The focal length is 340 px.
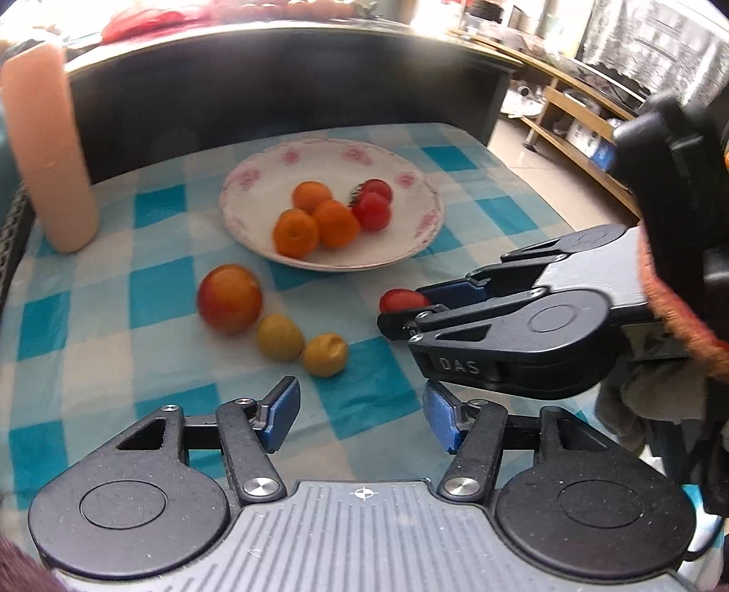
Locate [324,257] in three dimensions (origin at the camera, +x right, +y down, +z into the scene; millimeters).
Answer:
(-29, -36, 244)

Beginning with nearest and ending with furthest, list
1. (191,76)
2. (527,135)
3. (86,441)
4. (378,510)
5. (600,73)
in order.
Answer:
(378,510) → (86,441) → (191,76) → (600,73) → (527,135)

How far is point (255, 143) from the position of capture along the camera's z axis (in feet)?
1.12

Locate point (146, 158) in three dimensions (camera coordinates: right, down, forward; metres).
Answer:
(-0.240, -0.165, 0.294)

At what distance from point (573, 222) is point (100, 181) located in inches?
46.83

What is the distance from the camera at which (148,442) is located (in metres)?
0.08

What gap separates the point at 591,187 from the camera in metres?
1.13

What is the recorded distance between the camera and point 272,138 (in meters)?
0.35

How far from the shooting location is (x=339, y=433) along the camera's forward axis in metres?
0.18

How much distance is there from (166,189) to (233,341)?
19.9cm

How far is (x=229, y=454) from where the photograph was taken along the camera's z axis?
0.239 feet

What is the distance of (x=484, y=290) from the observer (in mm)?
188

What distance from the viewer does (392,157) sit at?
307mm

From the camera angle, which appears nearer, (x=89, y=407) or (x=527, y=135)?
(x=89, y=407)

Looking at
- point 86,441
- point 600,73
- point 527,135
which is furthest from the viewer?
point 527,135

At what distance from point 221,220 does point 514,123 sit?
1664mm

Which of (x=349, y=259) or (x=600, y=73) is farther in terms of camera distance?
(x=600, y=73)

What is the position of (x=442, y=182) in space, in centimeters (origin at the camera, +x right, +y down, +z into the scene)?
(8.5, -13.6, 34.8)

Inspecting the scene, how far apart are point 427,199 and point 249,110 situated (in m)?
0.22

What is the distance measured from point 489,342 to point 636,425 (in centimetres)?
9.0

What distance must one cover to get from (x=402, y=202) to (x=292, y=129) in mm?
176

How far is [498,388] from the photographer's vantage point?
0.371ft

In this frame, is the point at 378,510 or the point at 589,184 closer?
the point at 378,510
